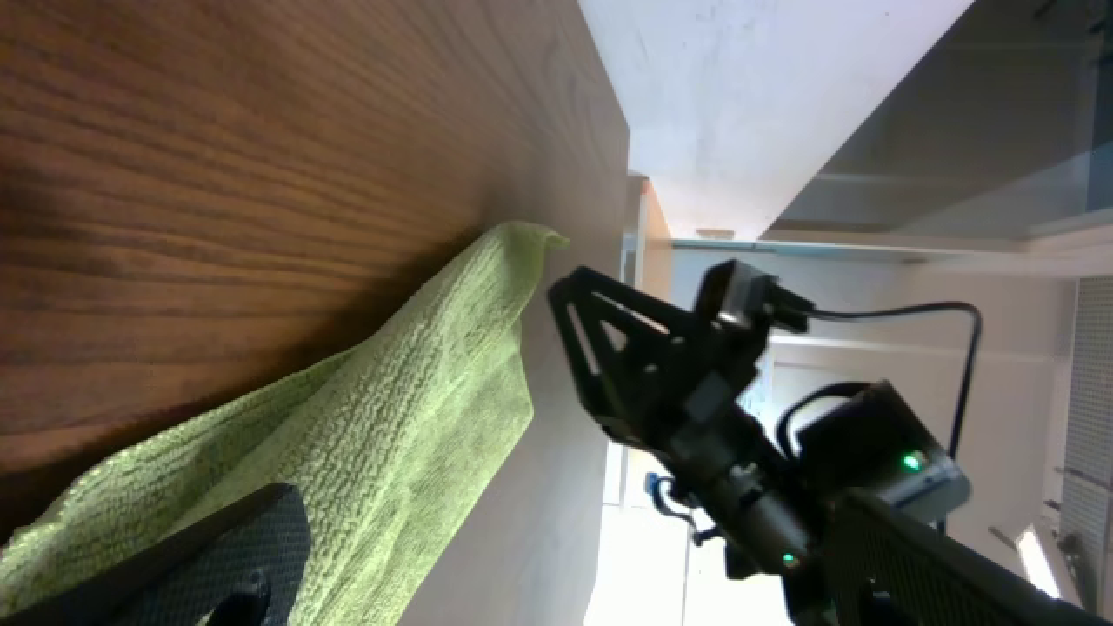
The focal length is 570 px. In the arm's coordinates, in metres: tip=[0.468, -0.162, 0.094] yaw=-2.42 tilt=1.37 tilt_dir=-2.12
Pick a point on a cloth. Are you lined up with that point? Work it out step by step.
Cloth: at (388, 428)
Spot straight below the gripper: (64, 454)
Error right in the picture ≈ 0.082 m
Error up in the picture ≈ -0.022 m (measured in the arm's xy plane; from this camera angle, the point appears above the landing spot)
Picture right, in the arm's axes = (cos(yaw), sin(yaw)) = (cos(-2.42), sin(-2.42)) = (-0.751, -0.661)
Picture up, in the arm's axes = (-sin(yaw), cos(yaw)) = (0.661, -0.751)
Move = error right × picture right + error up × picture up = 0.082 × (-0.751, -0.661) + (-0.022) × (0.661, -0.751) = (-0.076, -0.038) m
Target = tip + move = (0.468, -0.162) + (-0.076, -0.038) = (0.392, -0.200) m
Distance to move = √((-0.076)² + (-0.038)²) = 0.085 m
Lined up (within 0.02 m)? 0.085 ≥ 0.02, so no
